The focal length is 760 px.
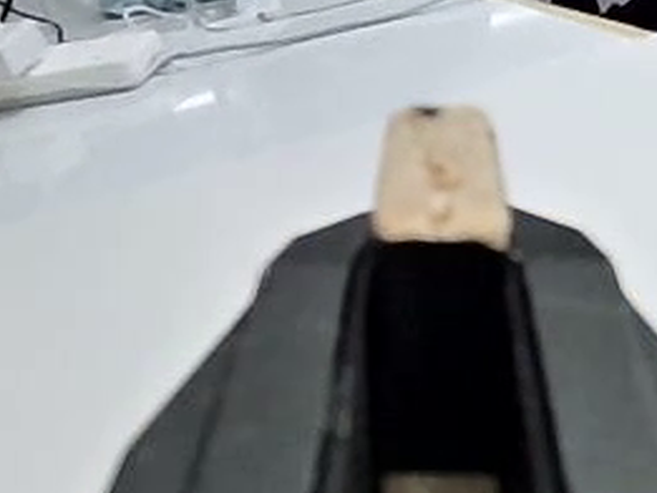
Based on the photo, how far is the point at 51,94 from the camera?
1.993 ft

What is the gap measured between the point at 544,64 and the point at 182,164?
0.237 meters

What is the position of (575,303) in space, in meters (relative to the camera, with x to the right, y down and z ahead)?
(0.023, 0.005, 0.069)

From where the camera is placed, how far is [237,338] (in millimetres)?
72

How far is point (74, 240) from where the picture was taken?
1.248 ft

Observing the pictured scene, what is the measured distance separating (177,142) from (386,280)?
0.418 meters

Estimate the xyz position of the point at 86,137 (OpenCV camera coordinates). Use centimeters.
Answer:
(-15.5, -7.1, 50.8)

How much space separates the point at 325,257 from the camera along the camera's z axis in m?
0.081

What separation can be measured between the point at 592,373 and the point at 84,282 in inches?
12.11

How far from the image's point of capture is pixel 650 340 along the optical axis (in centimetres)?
6.8

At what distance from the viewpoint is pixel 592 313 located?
6.7 centimetres

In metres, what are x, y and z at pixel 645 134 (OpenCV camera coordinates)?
(0.160, -0.056, 0.370)

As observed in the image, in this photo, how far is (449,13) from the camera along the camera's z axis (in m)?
0.641

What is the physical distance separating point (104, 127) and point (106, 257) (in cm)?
19.1

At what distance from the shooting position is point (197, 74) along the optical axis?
60.0 centimetres

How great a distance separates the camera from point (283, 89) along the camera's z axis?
0.533 m
